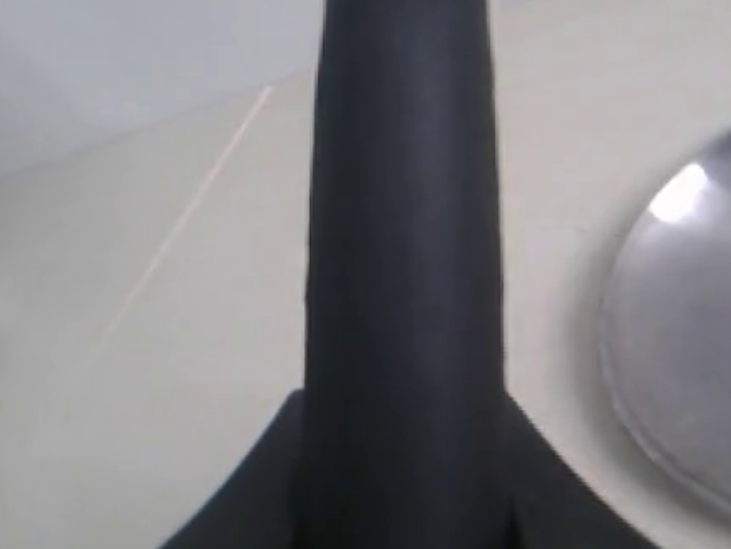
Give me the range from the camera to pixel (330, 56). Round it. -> 9 centimeters, roughly.
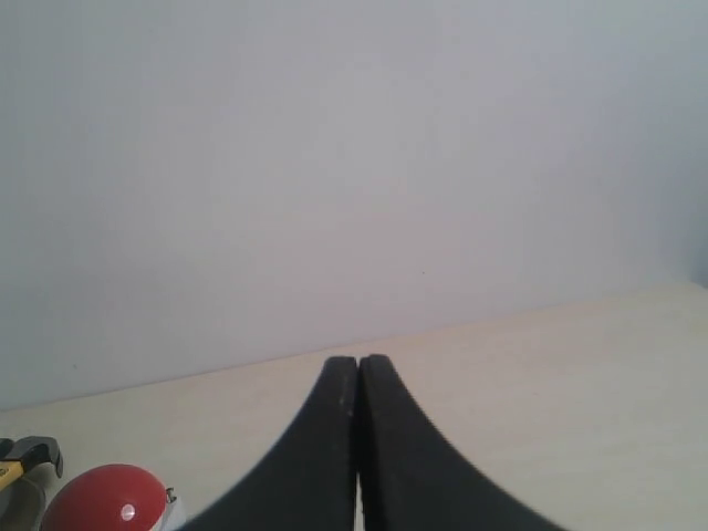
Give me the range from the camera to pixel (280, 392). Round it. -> 63 centimeters, roughly.
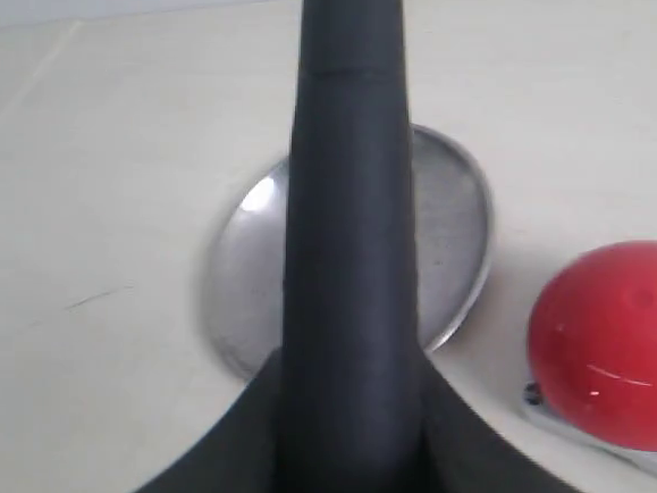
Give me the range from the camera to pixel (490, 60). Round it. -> 42 centimeters, roughly.
